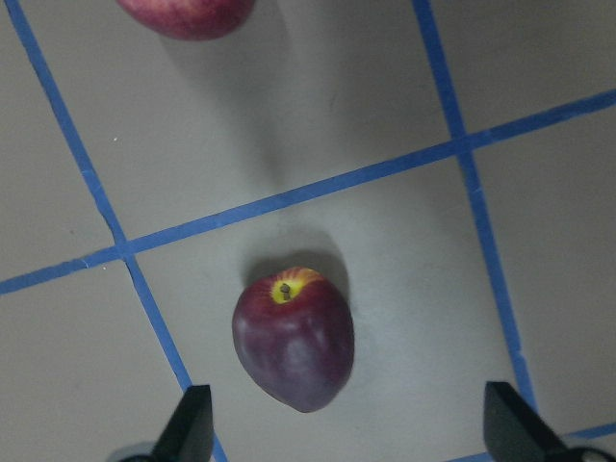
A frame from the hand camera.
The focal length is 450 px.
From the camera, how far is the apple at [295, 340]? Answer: Depth: 9.9 in.
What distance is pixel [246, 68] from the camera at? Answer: Roughly 10.6 in.
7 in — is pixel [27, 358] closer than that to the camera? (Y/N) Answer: N.
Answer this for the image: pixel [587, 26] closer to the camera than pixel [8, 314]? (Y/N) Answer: Y.
